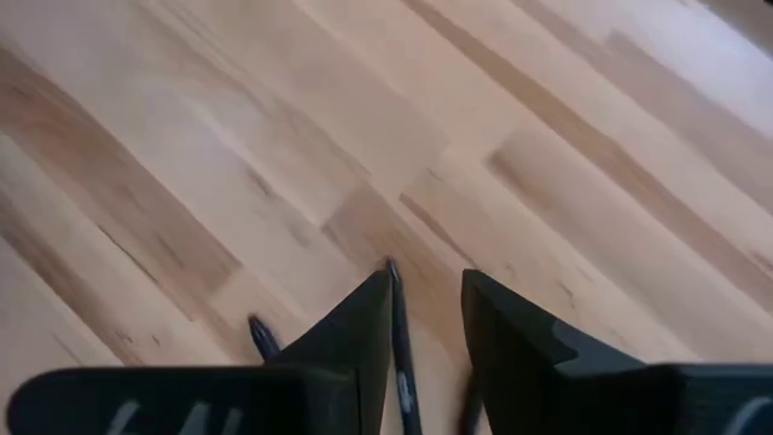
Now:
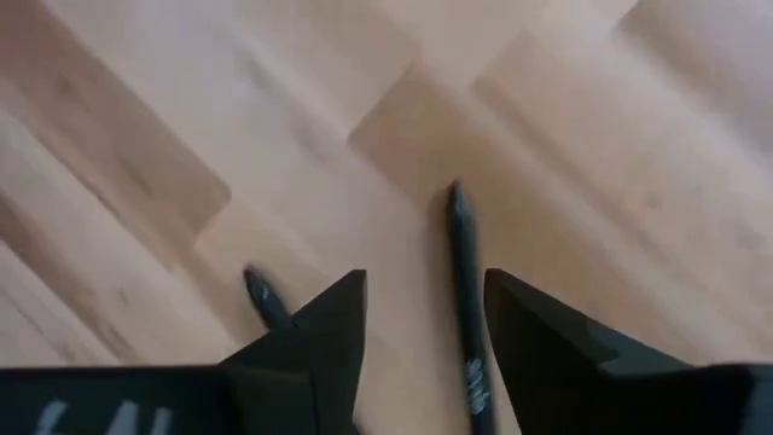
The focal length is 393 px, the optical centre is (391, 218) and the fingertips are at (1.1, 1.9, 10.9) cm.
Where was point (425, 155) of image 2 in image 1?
[370, 241]
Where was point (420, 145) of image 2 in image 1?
[367, 234]
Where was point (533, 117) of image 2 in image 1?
[438, 218]
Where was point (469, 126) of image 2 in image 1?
[399, 222]
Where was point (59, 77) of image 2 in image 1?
[121, 186]
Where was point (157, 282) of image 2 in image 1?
[180, 329]
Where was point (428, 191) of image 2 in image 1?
[371, 265]
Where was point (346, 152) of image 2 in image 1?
[320, 238]
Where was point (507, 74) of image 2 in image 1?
[421, 191]
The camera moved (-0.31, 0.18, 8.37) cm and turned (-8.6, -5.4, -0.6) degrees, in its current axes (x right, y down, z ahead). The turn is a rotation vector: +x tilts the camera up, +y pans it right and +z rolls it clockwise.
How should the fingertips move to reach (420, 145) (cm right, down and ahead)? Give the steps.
Match in image 1: (367, 234)
Lens distortion: small
Corrected for the turn = (367, 234) rotated by (8.6, 5.4, 0.6) degrees = (404, 175)
Shift in y = 175 − 145 = 30 px
Pixels from centre = 175 − 218 = -43 px
Depth = (focal length × move down − pixels from centre × move ahead) / shift = (393 × 0.18 − (-43) × 8.37) / 30 = (70.74 − (-359.91)) / 30 = 430.65 / 30 = 14.4 cm
Right of the camera = (x − centre x) × depth / focal length = (420 − 391) × 14.4 / 393 = 1.1 cm
Down from the camera = (y − centre y) × depth / focal length = (145 − 218) × 14.4 / 393 = -2.7 cm
From the fingertips = (right, down, depth) − fingertips = (1.1, -2.7, 14.4) − (1.1, 1.9, 10.9) = (0.0, -4.6, 3.5) cm
Between the fingers? no
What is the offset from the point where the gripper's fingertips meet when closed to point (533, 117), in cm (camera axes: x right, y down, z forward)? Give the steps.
Match in image 1: (438, 218)
Lens distortion: small
Corrected for the turn = (438, 218) rotated by (8.6, 5.4, 0.6) degrees = (477, 159)
Shift in x = 477 − 533 = -56 px
Pixels from centre = 477 − 391 = 86 px
Depth = (focal length × move right − pixels from centre × move ahead) / shift = (393 × (-0.31) − 86 × 8.37) / (-56) = (-121.83 − 719.82) / (-56) = -841.65 / (-56) = 15.0 cm
Right of the camera = (x − centre x) × depth / focal length = (533 − 391) × 15.0 / 393 = 5.4 cm
Down from the camera = (y − centre y) × depth / focal length = (117 − 218) × 15.0 / 393 = -3.9 cm
From the fingertips = (right, down, depth) − fingertips = (5.4, -3.9, 15.0) − (1.1, 1.9, 10.9) = (4.3, -5.8, 4.1) cm
Between the fingers? no
